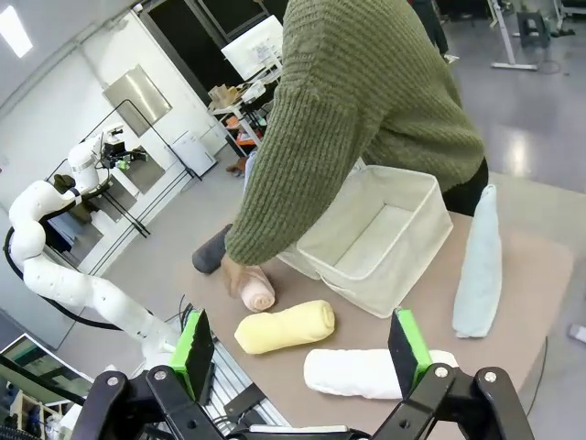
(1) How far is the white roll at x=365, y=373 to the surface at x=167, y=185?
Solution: 4.31 m
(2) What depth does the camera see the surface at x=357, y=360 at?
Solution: 0.54 m
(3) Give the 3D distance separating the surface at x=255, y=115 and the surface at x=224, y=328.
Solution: 2.88 m
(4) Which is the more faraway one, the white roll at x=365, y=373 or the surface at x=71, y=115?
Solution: The surface at x=71, y=115
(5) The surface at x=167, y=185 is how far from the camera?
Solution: 4.33 m
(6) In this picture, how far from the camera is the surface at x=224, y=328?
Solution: 0.89 m
